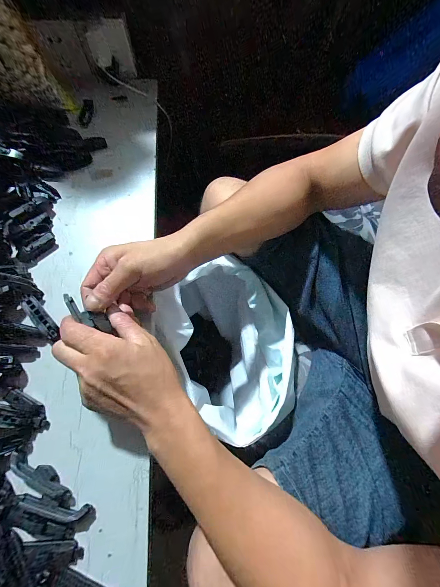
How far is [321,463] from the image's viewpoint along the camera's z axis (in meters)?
0.33

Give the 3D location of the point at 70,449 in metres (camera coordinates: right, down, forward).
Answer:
(-0.168, 0.175, 0.284)

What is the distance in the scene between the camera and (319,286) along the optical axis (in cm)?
44.4

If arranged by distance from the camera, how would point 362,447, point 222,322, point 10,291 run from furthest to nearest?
point 222,322, point 362,447, point 10,291

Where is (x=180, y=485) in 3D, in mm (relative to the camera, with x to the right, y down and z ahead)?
(-36, 178, 235)

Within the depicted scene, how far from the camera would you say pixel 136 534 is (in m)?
0.26

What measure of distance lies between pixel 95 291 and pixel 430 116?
1.129 ft

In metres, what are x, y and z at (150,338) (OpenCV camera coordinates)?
(-0.075, 0.048, 0.273)

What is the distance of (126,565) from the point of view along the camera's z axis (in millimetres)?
253

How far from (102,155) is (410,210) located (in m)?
0.45

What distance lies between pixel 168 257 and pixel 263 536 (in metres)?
0.28

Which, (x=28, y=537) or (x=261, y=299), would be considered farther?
(x=261, y=299)

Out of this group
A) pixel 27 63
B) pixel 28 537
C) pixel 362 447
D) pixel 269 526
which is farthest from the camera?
pixel 27 63

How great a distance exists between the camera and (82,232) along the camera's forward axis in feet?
1.28

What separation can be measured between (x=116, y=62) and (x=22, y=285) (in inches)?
16.38

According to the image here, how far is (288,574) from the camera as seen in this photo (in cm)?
20.9

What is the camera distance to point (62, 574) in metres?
0.24

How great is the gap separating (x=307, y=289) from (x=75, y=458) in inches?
16.03

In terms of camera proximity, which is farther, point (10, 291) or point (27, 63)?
point (27, 63)

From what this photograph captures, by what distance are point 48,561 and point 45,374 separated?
0.587 ft

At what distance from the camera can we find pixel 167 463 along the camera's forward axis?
0.772 feet

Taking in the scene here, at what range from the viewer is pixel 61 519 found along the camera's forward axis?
25.3 centimetres

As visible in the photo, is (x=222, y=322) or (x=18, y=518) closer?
(x=18, y=518)
